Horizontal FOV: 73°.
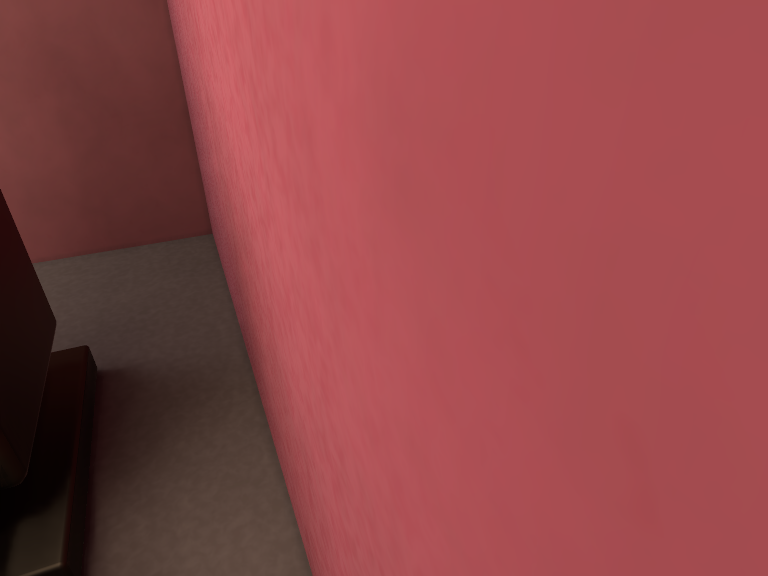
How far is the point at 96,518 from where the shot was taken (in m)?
2.12

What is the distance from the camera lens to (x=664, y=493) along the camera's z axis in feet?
0.68

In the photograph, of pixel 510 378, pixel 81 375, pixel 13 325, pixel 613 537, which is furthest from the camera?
pixel 81 375

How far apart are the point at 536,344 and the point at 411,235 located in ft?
0.51

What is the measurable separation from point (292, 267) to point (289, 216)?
0.366 ft

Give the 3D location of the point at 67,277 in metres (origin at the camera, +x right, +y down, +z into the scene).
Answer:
(-2.248, -0.075, 3.683)

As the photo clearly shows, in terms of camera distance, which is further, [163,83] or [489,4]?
[163,83]

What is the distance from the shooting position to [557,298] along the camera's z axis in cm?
24.5

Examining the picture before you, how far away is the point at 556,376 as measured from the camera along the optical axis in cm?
25.9

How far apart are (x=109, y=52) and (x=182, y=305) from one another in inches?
67.34

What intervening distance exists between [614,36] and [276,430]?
6.958ft

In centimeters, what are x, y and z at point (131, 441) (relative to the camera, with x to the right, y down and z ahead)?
(-119.4, 72.6, 245.2)

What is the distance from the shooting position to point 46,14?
315.4cm

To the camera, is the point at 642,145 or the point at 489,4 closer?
the point at 642,145

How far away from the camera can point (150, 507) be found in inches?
85.09

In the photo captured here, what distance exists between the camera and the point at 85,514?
2.11 metres

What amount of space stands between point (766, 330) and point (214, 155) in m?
2.28

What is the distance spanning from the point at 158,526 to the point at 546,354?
2.28 meters

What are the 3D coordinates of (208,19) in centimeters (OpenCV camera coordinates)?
(-46.2, -70.6, 136.4)

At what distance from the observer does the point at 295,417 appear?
54.35 inches

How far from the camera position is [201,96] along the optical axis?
86.62 inches

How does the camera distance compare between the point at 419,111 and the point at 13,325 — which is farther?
the point at 13,325

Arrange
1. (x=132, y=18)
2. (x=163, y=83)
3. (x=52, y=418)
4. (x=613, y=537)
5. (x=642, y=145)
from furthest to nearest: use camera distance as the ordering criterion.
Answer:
(x=163, y=83) > (x=132, y=18) > (x=52, y=418) > (x=613, y=537) > (x=642, y=145)
